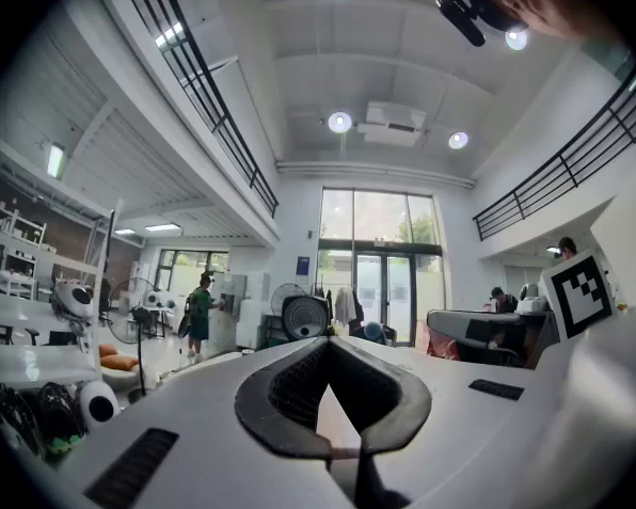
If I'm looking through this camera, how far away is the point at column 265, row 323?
3.31 meters

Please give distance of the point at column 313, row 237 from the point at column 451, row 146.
4.40 meters

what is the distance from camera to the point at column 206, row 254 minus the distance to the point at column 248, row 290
1.00 meters

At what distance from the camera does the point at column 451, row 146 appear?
2.95 meters

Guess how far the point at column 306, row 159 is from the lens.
4.58 meters

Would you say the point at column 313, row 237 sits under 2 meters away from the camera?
No

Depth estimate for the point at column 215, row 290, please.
3.42 meters

